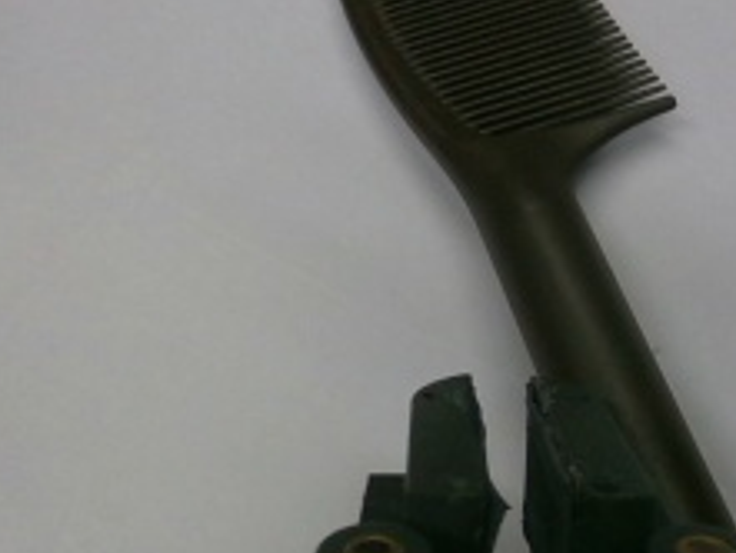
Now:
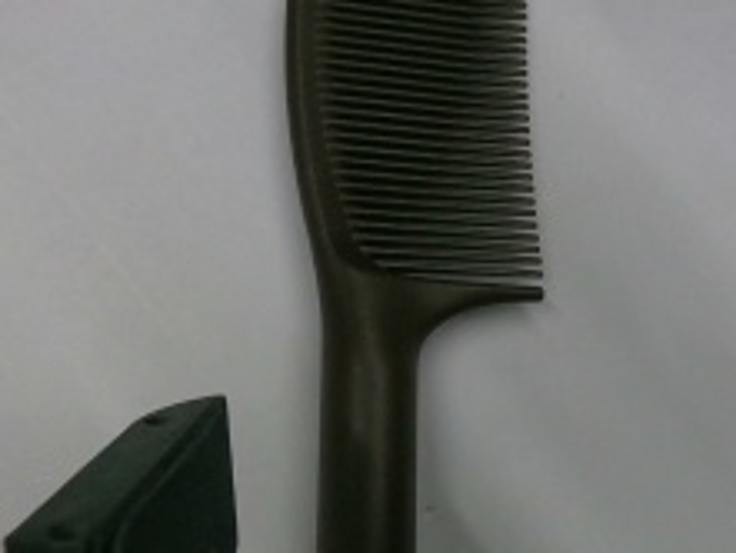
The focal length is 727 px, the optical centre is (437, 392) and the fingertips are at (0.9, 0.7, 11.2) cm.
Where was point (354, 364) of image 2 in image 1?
[522, 204]
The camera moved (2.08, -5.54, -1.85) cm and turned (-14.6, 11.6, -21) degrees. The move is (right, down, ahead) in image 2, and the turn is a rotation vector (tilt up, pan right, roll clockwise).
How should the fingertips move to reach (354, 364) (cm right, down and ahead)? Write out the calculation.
In image 1: (522, 204)
Lens distortion: small
With the camera's turn undone = (522, 204) rotated by (14.6, -11.6, 21) degrees = (481, 17)
Disparity in y = 17 - 364 = -347 px
Pixels from centre = 17 - 392 = -375 px
Depth = (focal length * move down - pixels from centre * move ahead) / disparity = (727 * (-5.54) - (-375) * (-1.85)) / (-347) = (-4027.58 - 693.75) / (-347) = -4721.33 / (-347) = 13.6 cm
Right of the camera = (x - centre x) * depth / focal length = (354 - 437) * 13.6 / 727 = -1.6 cm
Down from the camera = (y - centre y) * depth / focal length = (364 - 392) * 13.6 / 727 = -0.5 cm
Offset = (right, down, depth) - fingertips = (-1.6, -0.5, 13.6) - (0.9, 0.7, 11.2) = (-2.5, -1.2, 2.4) cm
Is that point where the fingertips would close? no
